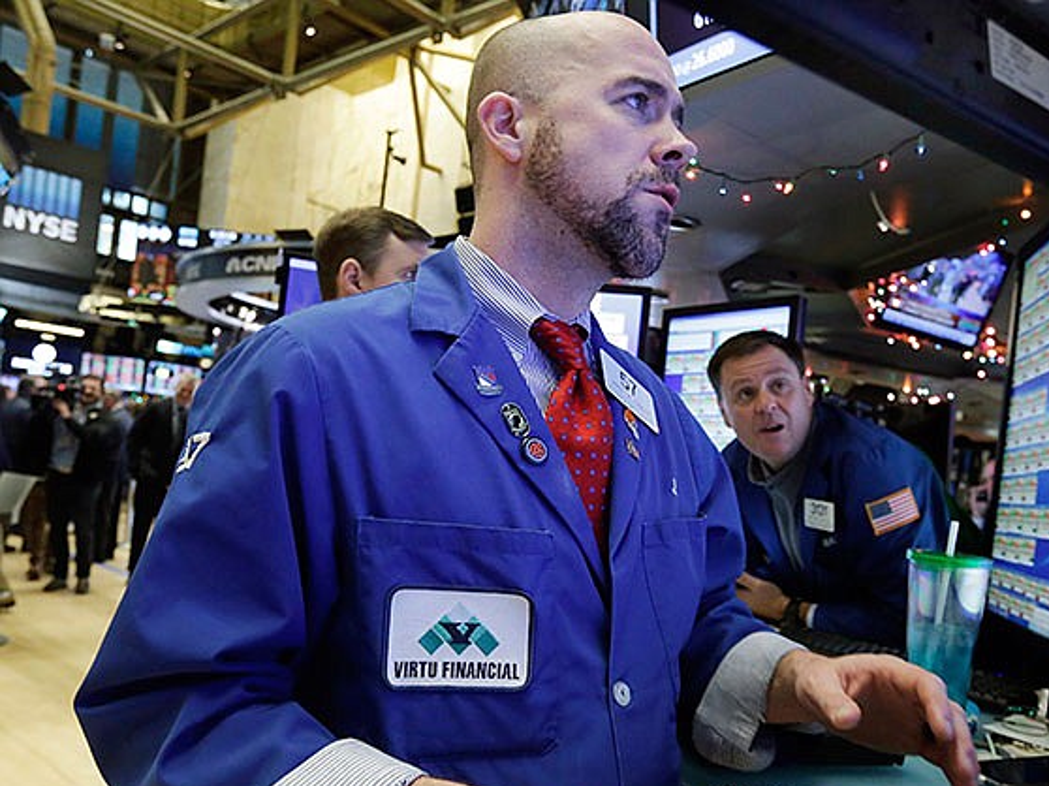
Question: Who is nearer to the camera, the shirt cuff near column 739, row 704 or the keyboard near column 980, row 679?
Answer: Should be the shirt cuff.

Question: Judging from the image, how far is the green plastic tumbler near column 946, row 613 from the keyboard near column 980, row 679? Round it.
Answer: My estimate is 22 centimeters.

